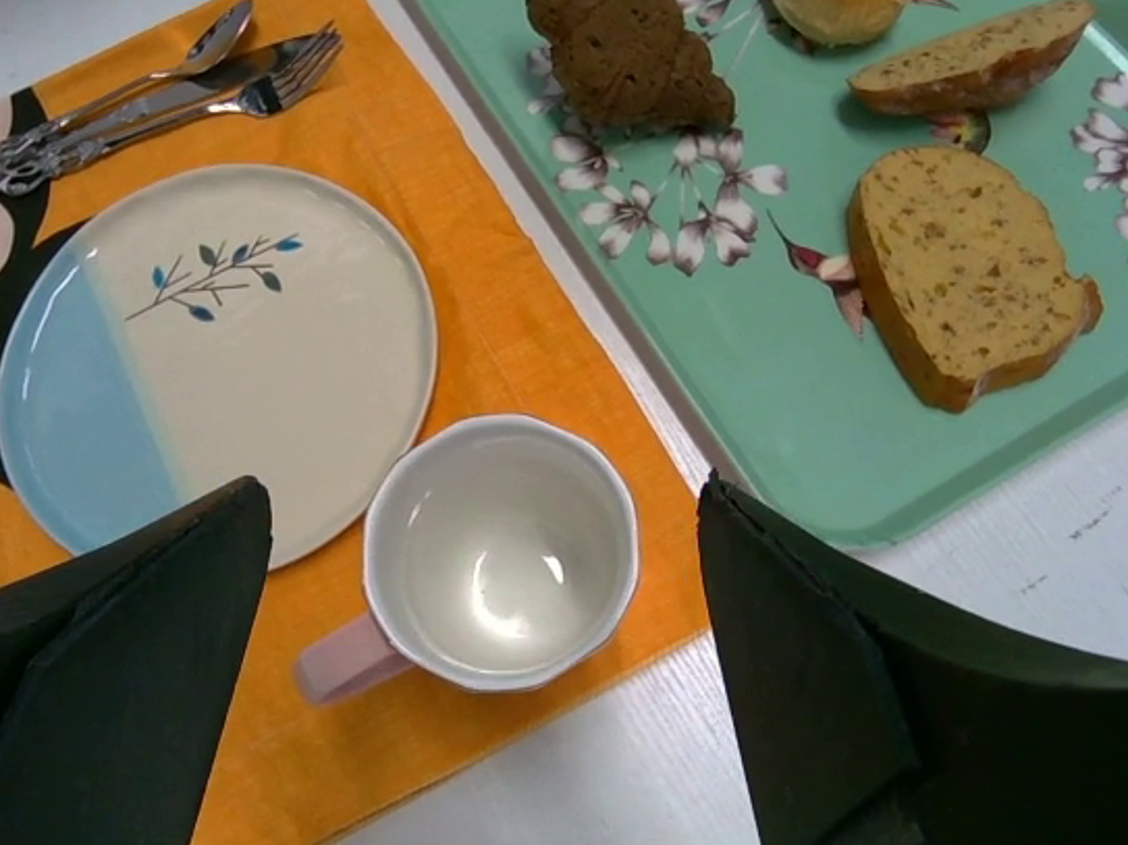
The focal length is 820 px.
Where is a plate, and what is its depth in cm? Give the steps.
Pixel: (229, 324)
Endpoints: (5, 349), (435, 376)
Size in the image = sqrt((435 - 5)^2 + (376 - 349)^2) = 431 px
Actual size ≈ 21.0 cm
Distance from the camera = focal length * actual size / size in the image = 820 * 21.0 / 431 = 40.0 cm
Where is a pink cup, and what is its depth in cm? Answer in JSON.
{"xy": [501, 526], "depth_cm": 32.9}
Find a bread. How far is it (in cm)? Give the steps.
Pixel: (971, 293)
Endpoints: (884, 156), (1032, 379)
Size in the image = sqrt((1032 - 884)^2 + (379 - 156)^2) = 268 px
Actual size ≈ 11.9 cm
Distance from the camera = focal length * actual size / size in the image = 820 * 11.9 / 268 = 36.4 cm
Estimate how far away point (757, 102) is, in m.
0.413
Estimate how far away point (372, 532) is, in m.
0.248
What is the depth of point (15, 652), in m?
0.072
